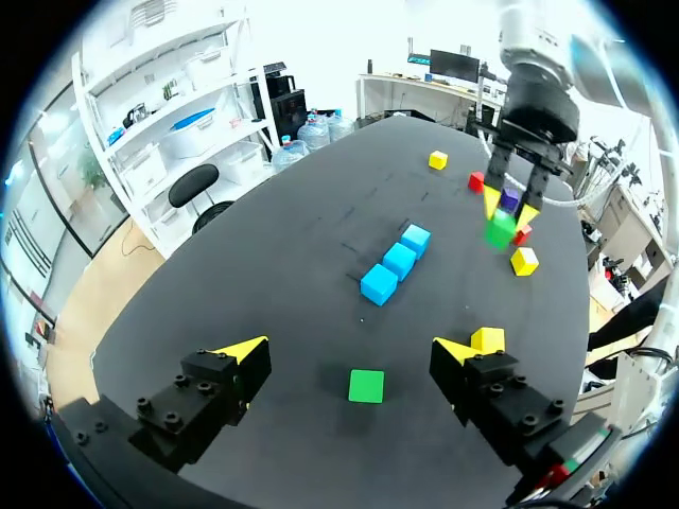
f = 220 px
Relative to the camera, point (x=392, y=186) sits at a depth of 39.7 cm.
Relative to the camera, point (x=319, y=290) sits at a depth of 27.1 cm.
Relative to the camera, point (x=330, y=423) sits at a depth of 17.4 cm.
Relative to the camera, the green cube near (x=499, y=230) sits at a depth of 19.9 cm.
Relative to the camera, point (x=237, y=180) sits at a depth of 144.4 cm.
